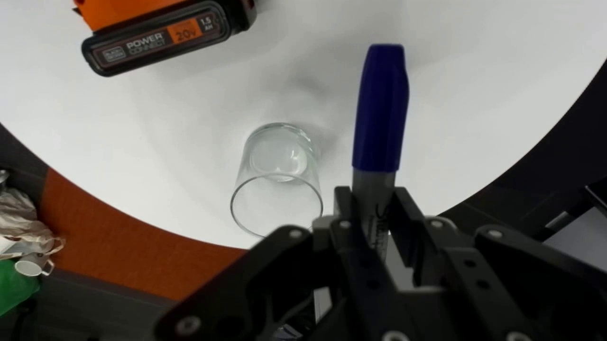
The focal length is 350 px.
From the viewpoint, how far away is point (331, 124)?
13.90 inches

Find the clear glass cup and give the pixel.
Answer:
(277, 156)

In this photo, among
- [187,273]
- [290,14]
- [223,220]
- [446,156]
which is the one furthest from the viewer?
[187,273]

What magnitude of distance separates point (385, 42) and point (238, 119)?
15.6cm

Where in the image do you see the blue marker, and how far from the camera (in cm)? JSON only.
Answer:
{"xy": [381, 109], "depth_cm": 13.3}

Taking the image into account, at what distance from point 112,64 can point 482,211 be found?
1.558 meters

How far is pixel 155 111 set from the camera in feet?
1.107

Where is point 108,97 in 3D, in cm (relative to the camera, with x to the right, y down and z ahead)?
(-18.5, -7.0, 32.7)

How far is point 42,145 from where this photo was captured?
0.357 meters

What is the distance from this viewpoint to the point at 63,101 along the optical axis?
12.89 inches

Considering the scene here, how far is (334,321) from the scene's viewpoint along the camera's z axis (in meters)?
0.085

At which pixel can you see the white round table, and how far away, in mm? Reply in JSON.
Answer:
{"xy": [156, 132], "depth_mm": 352}

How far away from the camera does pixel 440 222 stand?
0.423 ft

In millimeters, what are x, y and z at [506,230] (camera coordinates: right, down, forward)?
(69, 21, 121)

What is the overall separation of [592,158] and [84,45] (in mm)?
857

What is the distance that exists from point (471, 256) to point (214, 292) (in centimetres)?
7.3

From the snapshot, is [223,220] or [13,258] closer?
[223,220]

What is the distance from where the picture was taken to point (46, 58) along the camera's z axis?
30.3 centimetres

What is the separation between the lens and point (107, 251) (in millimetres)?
1546

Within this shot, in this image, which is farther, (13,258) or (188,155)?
(13,258)
